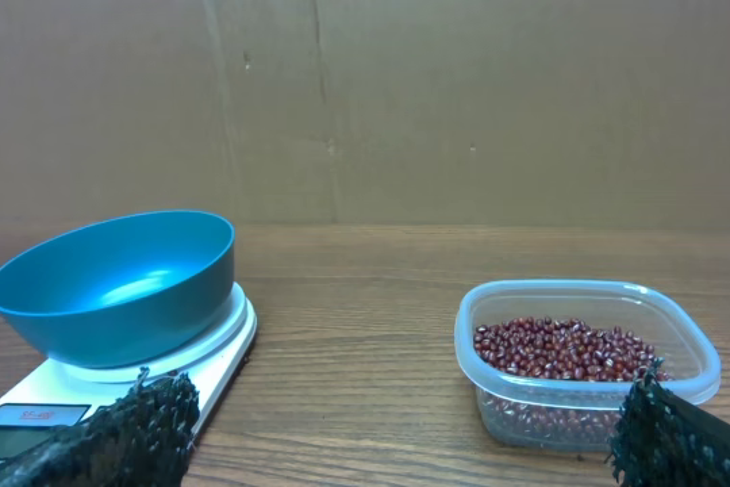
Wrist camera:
find the forward offset of the blue bowl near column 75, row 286 from the fingertips along the gripper's pointing direction
I need it in centimetres. Roughly is fine. Reply in plain English.

Around 25 cm forward.

Would the scale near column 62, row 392 remain out ahead of the end effector after it moves 10 cm forward?

yes

My fingers vs the blue bowl: how far apart, left to right? I need it in centimetres. Roughly is fine. Reply in plain English.

Should be 29 cm to the left.

Figure out whether the scale lies left or right of the hand. Reply in plain English.

That's left.

